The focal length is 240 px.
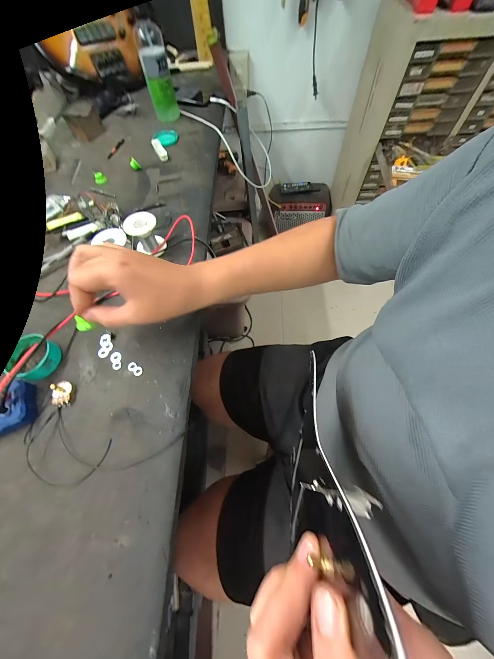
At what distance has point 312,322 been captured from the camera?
51.53 inches

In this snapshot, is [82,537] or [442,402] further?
[82,537]

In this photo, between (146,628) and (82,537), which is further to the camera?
(82,537)

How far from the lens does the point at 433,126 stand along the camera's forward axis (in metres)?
0.840

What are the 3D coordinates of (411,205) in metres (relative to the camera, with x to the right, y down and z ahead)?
(0.170, -0.129, 0.248)

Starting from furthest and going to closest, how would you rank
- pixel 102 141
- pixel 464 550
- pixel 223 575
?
pixel 102 141 → pixel 223 575 → pixel 464 550

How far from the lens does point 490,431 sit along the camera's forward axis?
7.00 inches

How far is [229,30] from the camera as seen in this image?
1.084 m

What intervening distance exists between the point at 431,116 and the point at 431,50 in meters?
0.172

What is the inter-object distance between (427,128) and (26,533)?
1.398 m

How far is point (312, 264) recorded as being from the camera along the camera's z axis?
1.262 feet

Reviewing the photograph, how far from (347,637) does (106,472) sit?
279 millimetres

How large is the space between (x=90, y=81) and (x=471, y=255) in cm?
107.9

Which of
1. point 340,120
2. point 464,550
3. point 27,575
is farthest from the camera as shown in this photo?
point 340,120

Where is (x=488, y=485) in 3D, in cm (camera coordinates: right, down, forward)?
(18.0, 11.6, 17.7)

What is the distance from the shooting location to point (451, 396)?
8.06 inches

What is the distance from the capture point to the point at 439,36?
66.5 centimetres

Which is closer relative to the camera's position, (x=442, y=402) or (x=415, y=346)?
(x=442, y=402)

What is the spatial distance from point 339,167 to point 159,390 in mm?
1341

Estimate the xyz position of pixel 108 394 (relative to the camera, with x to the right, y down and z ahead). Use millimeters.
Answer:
(-187, 87, 323)

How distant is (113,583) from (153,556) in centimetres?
4.2

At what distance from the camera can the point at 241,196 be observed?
41.54 inches

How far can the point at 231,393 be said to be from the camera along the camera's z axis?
540 millimetres
